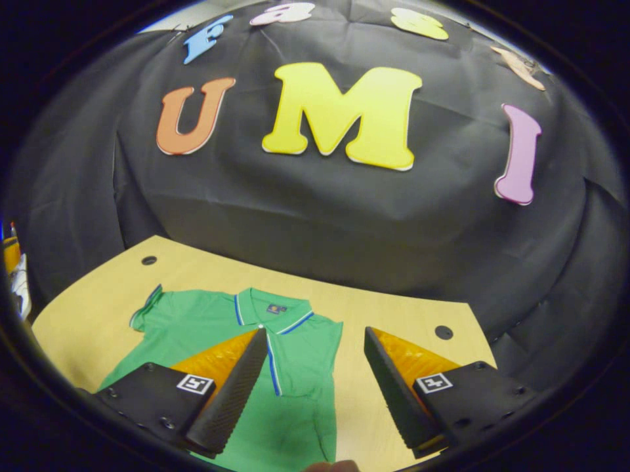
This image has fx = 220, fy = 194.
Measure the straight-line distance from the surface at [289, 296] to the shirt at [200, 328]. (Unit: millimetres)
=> 228 mm.
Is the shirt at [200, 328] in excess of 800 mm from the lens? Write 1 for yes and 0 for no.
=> 0
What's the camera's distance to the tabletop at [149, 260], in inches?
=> 20.2 in.
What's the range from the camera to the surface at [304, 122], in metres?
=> 0.421 m.
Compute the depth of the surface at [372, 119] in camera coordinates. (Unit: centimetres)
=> 38.4 cm.
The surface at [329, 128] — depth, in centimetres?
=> 41.4 cm.
